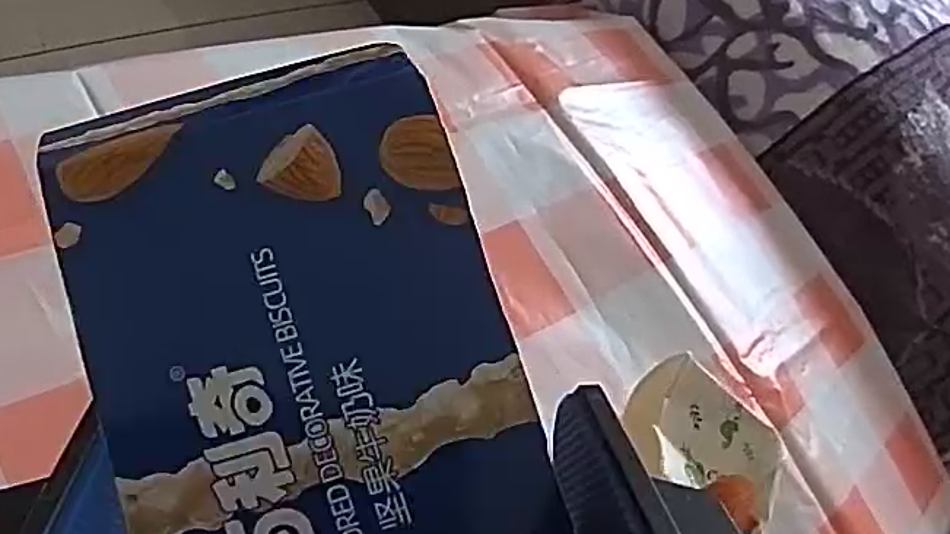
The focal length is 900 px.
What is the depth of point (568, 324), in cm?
42.7
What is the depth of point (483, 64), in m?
0.52
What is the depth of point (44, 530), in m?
0.09
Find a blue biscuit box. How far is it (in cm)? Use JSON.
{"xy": [348, 530], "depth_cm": 10.3}
